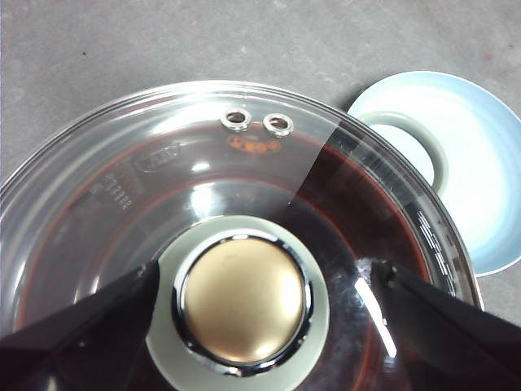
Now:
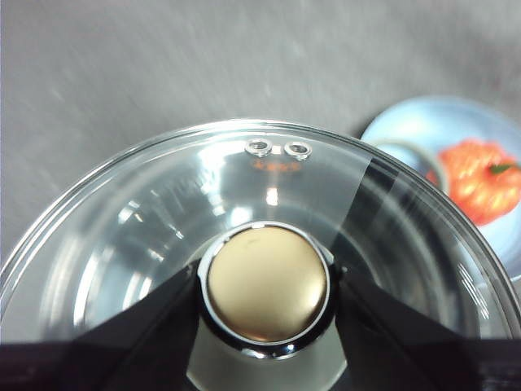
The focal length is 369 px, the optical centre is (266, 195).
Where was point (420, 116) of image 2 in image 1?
[410, 89]
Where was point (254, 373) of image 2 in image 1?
out of view
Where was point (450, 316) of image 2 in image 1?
hidden
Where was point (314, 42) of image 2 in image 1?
out of view
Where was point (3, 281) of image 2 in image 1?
out of view
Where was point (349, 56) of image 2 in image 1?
[336, 15]
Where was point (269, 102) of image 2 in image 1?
[245, 63]
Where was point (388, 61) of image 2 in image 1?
[379, 24]
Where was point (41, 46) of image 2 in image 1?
out of view
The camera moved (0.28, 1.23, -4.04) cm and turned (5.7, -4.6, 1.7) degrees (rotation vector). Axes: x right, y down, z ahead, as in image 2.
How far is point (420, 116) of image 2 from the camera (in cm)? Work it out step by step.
Match in image 1: (410, 89)
Lens distortion: small
Without the rotation = (410, 89) rotated by (-5.7, 4.6, -1.7) degrees = (439, 120)
Shift in x = 439 − 420 = 19 px
Pixels from centre = 439 − 266 = 173 px
Depth = (focal length × move right − pixels from centre × move ahead) ÷ shift = (369 × 0.28 − 173 × (-4.04)) ÷ 19 = (103.32 − (-698.92)) ÷ 19 = 802.24 ÷ 19 = 42.2 cm
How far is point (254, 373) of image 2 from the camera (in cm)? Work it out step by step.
Match in image 1: out of view, so can't triangulate
Depth by eye ≈ 10.9 cm
